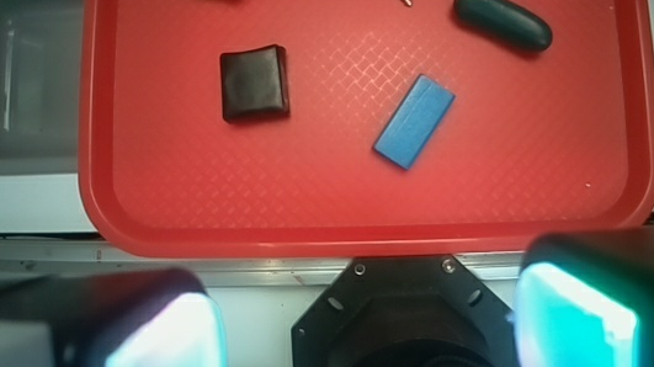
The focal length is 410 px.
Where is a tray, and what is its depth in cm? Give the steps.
Position in the image: (546, 143)
Edge pixels: (83, 54), (651, 51)
Span in the image = sqrt((651 - 83)^2 + (54 - 51)^2) = 568 px
Actual span: about 41.4 cm
Distance from the camera = focal length * actual span / span in the image = 410 * 41.4 / 568 = 29.9 cm
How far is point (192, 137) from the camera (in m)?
0.291
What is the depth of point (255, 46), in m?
0.296
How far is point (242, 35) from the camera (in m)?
0.297
